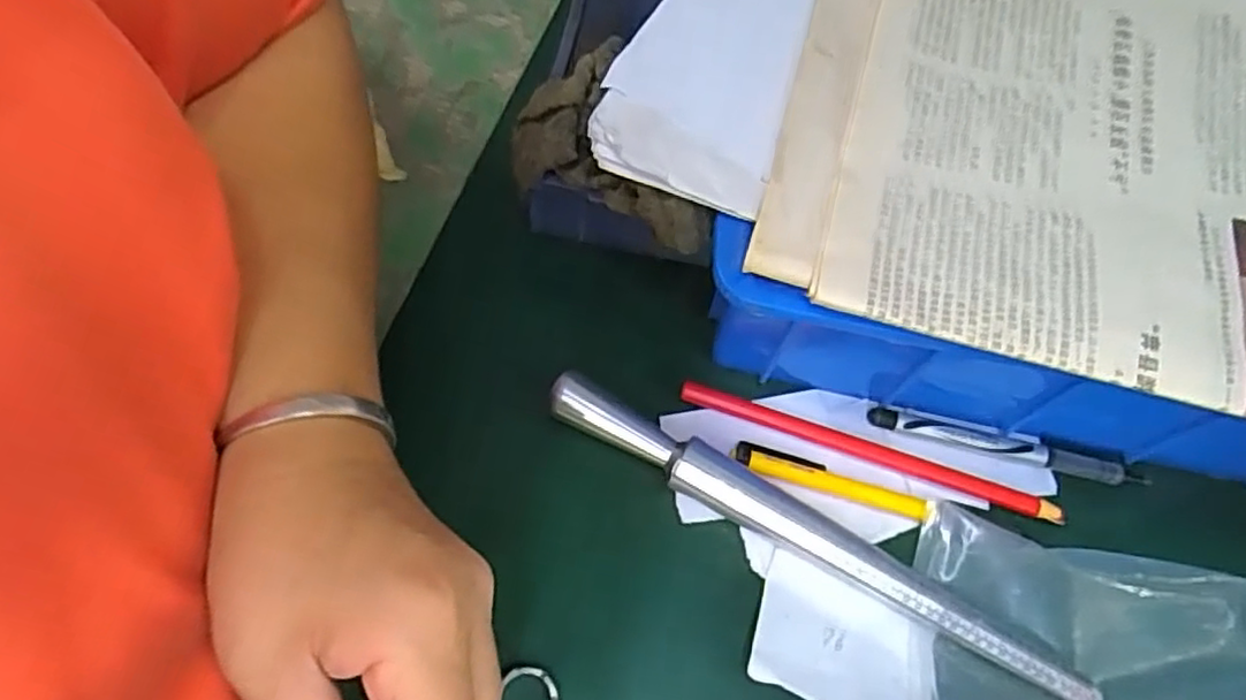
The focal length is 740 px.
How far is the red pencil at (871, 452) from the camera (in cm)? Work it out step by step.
Edge pixels: (681, 388), (1065, 516)
Real span across the view ≈ 17.5 cm
Span in pixels = √((1065 − 681)² + (516 − 388)²) = 405 px
Depth = focal length × real span / span in pixels = 740 × 17.5 / 405 = 32.0 cm
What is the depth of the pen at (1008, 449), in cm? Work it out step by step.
Edge pixels: (867, 409), (1148, 481)
Real span across the view ≈ 12.7 cm
Span in pixels = √((1148 − 867)² + (481 − 409)²) = 290 px
Depth = focal length × real span / span in pixels = 740 × 12.7 / 290 = 32.4 cm
